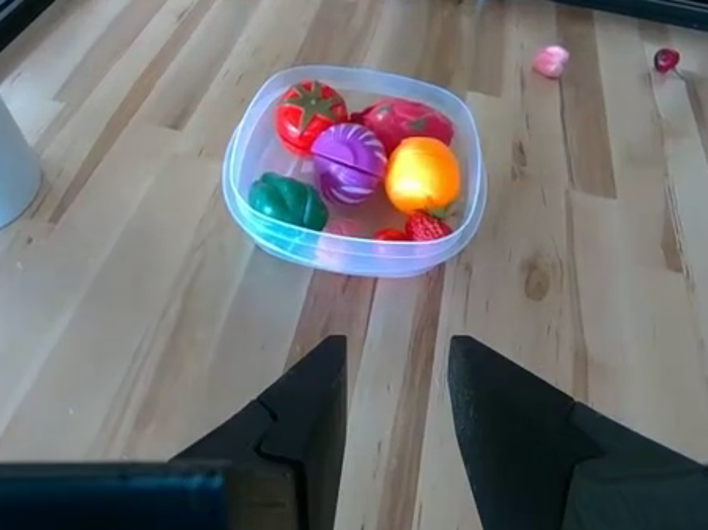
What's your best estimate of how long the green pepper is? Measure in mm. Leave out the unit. 51
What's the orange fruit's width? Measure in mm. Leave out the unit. 46
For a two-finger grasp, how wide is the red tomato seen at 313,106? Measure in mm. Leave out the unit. 51
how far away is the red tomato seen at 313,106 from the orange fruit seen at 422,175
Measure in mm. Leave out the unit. 94
